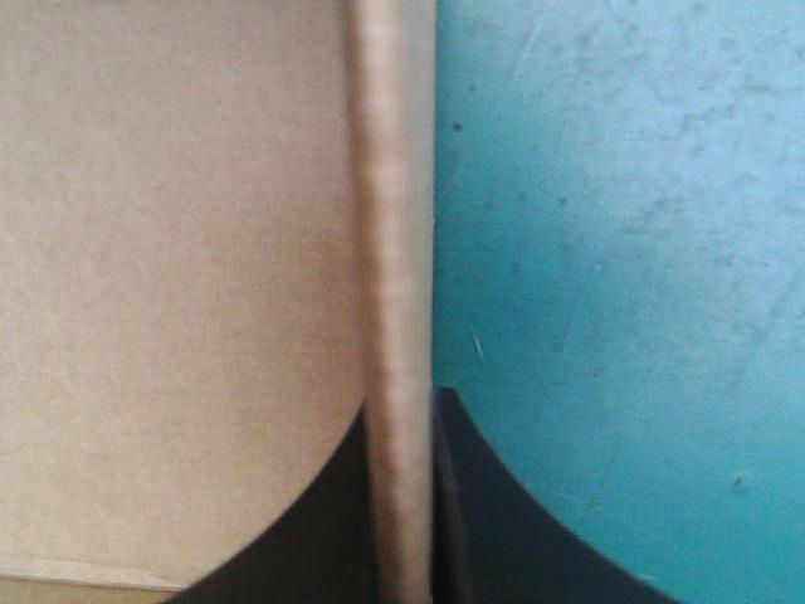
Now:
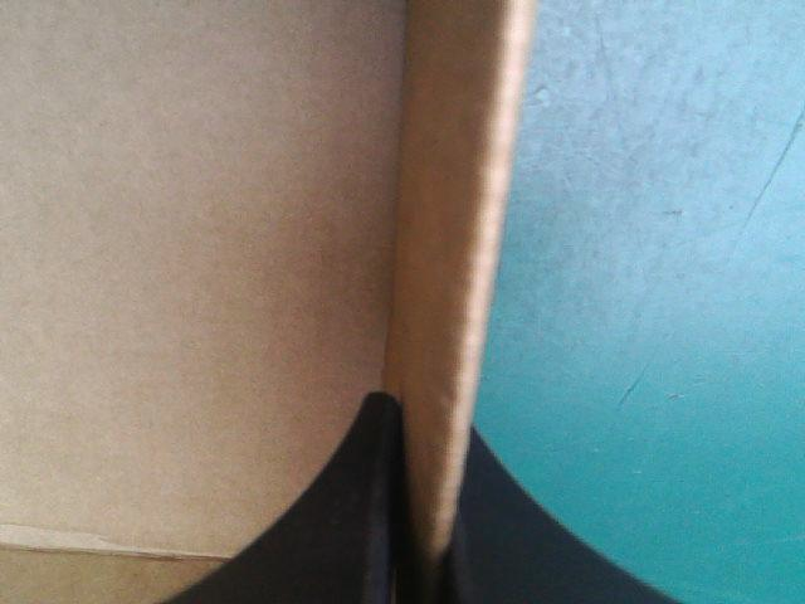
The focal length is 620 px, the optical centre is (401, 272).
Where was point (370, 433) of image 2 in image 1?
on the gripper
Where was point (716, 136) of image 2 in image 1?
hidden
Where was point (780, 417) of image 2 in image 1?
out of view
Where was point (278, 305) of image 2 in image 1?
[131, 585]
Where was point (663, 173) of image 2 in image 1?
hidden
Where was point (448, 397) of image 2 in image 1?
moved
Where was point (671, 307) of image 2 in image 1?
out of view
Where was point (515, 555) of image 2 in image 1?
on the gripper
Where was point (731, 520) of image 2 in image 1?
out of view
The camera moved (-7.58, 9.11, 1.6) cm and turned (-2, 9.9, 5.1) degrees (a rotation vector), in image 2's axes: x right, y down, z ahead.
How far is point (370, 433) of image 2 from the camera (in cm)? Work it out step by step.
Same point in image 1: it moves with the camera, so can't triangulate
Depth by eye ~ 9.9 cm
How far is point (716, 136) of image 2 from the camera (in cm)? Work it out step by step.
Same point in image 1: hidden, so can't triangulate
Depth by eye ~ 16.2 cm
